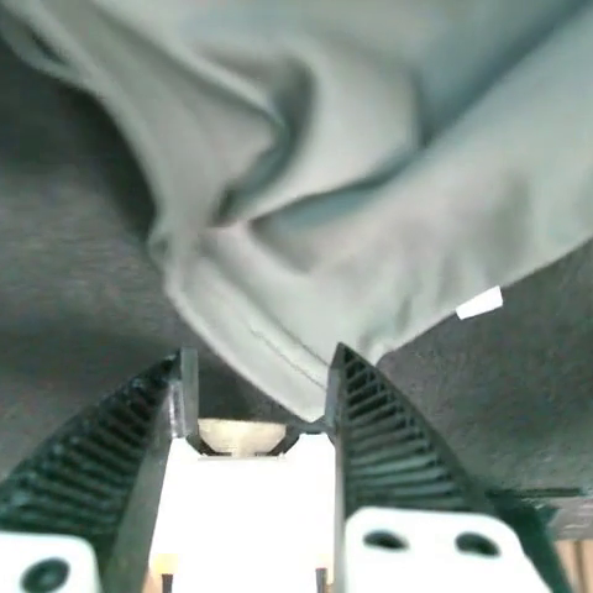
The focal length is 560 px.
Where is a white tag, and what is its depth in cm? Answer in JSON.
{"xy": [479, 304], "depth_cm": 17.0}
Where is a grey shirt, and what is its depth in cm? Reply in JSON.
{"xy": [392, 162], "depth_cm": 14.6}
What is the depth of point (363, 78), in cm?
13.6
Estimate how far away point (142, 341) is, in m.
0.184
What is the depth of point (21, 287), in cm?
17.3
